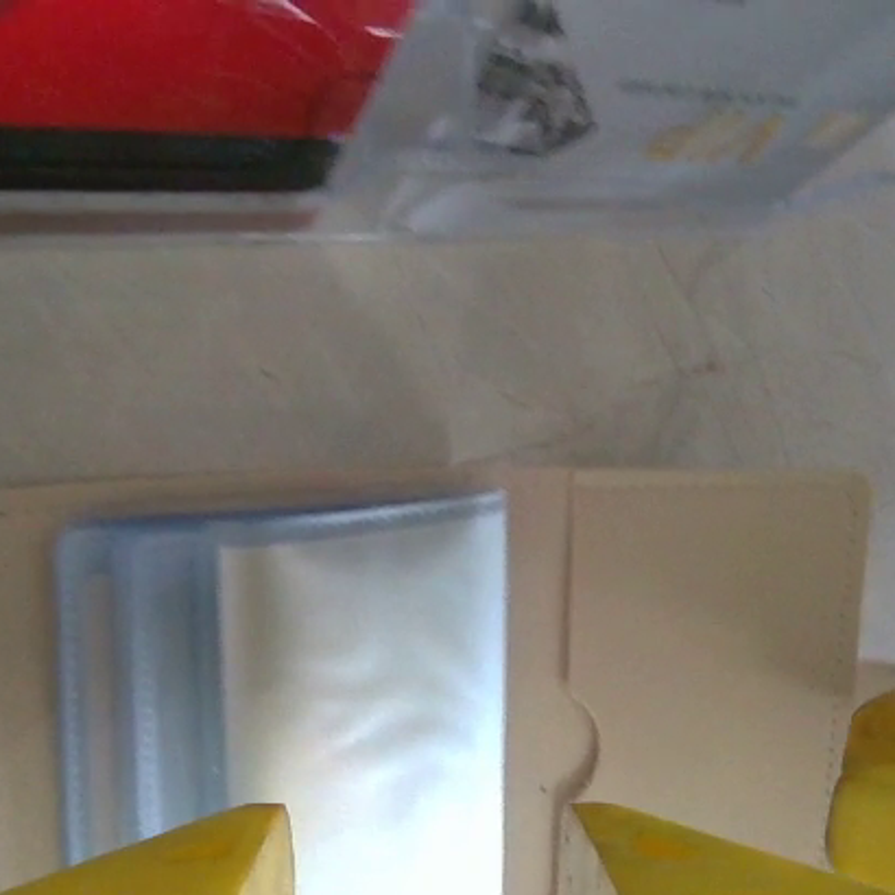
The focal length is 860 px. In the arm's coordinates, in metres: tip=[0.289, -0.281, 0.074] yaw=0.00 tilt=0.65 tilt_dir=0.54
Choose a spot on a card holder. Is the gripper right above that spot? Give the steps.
Card holder: at (706, 634)
Going straight down, the gripper lands at: (295, 751)
Gap right in the picture: about 0.089 m
Gap up in the picture: about 0.003 m
Picture right, in the arm's axes = (cos(yaw), sin(yaw)) = (cos(0.00), sin(0.00)) = (1.000, 0.000)
Picture up, in the arm's axes = (-sin(yaw), cos(yaw)) = (0.000, 1.000)
Move = gap right * picture right + gap up * picture up = 0.089 * (1.000, 0.000) + 0.003 * (0.000, 1.000) = (0.089, 0.003) m
Target = tip + move = (0.289, -0.281) + (0.089, 0.003) = (0.378, -0.278) m
Distance to move = sqrt(0.089^2 + 0.003^2) = 0.089 m
Lined up (within 0.02 m)? 0.089 >= 0.02, so no
